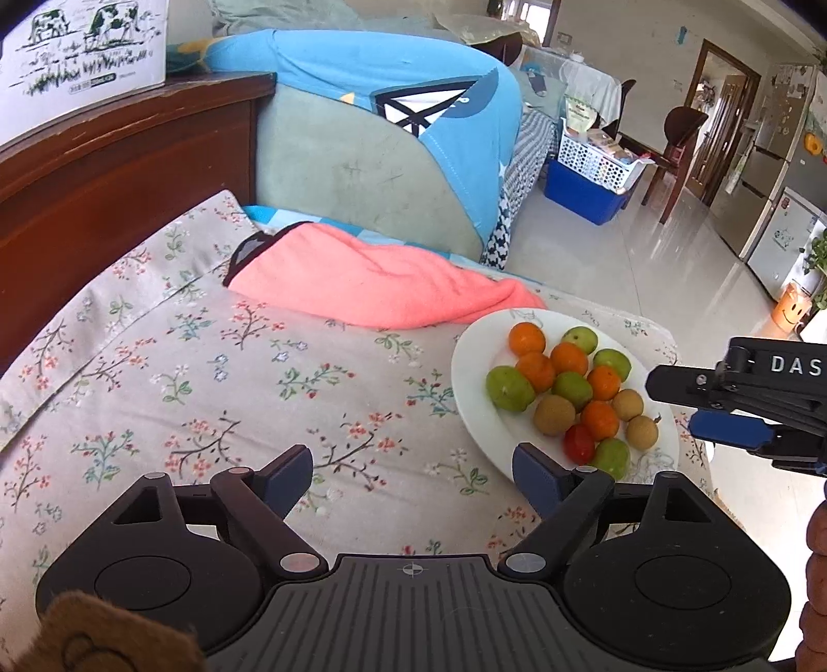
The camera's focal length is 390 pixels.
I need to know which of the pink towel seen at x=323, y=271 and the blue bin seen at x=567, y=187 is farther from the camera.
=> The blue bin.
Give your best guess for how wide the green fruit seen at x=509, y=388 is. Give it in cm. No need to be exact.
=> 4cm.
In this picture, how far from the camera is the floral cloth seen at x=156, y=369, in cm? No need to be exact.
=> 24cm.
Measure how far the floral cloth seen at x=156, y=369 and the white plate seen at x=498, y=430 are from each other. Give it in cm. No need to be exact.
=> 25cm.
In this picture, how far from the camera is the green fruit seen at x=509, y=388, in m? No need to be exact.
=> 0.26m.
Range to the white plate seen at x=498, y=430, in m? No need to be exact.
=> 0.25m.
